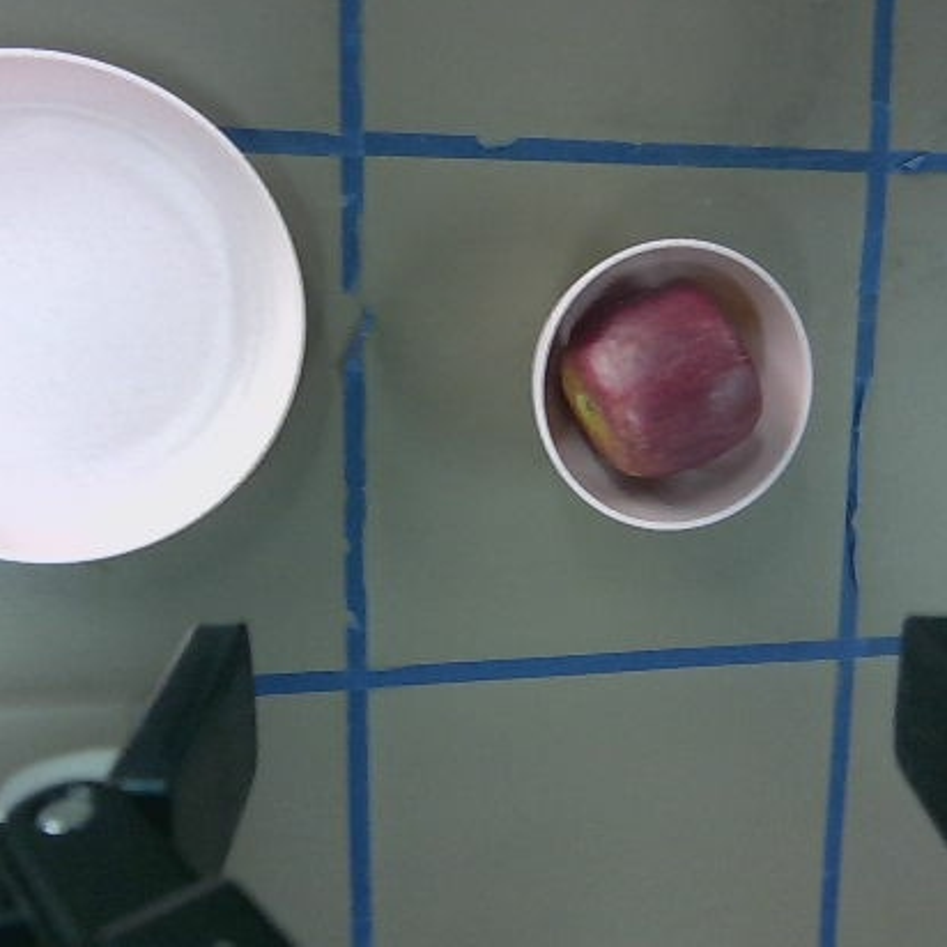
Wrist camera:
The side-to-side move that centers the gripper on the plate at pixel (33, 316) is 20.5 cm left.
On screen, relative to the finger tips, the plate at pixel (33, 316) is higher.
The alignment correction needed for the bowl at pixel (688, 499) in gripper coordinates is 6.5 cm right and 6.9 cm down.
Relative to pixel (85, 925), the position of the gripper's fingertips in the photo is higher.
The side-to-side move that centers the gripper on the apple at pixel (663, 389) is 4.9 cm right.
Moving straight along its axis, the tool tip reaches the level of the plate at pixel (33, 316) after 28.0 cm.
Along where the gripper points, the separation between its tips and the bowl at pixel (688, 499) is 29.5 cm.
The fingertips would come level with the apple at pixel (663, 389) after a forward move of 27.3 cm.
